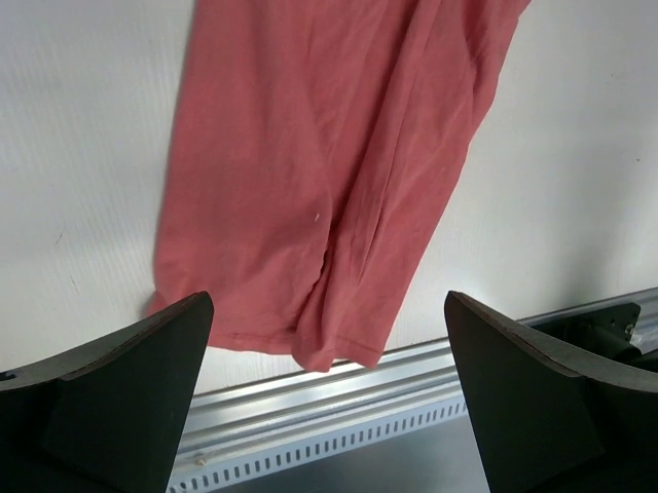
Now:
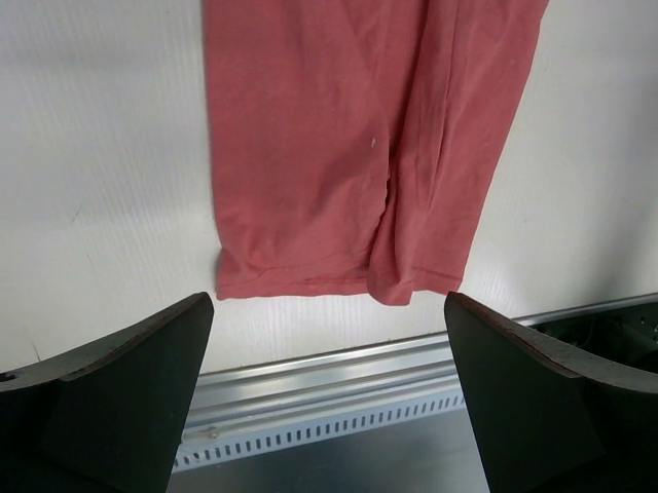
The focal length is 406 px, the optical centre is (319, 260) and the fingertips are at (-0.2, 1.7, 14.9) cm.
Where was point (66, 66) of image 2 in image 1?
[53, 97]
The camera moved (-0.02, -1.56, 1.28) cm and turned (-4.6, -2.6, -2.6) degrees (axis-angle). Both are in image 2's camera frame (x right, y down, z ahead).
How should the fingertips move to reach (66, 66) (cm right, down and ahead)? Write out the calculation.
Same point in image 1: (53, 97)
Lens distortion: small
Corrected for the turn = (53, 97) rotated by (4.6, 2.6, 2.6) degrees = (78, 51)
Shift in y = 51 - 66 = -15 px
Pixels from centre = 51 - 260 = -209 px
Depth = (focal length × move down - pixels from centre × move ahead) / shift = (406 × (-1.56) - (-209) × 1.28) / (-15) = (-633.36 - (-267.52)) / (-15) = -365.84 / (-15) = 24.4 cm
Right of the camera ≈ -15.2 cm
Down from the camera ≈ -11.8 cm
Offset = (right, down, depth) - fingertips = (-15.2, -11.8, 24.4) - (-0.2, 1.7, 14.9) = (-15.0, -13.5, 9.5) cm
Would the fingertips close on that exact spot? no
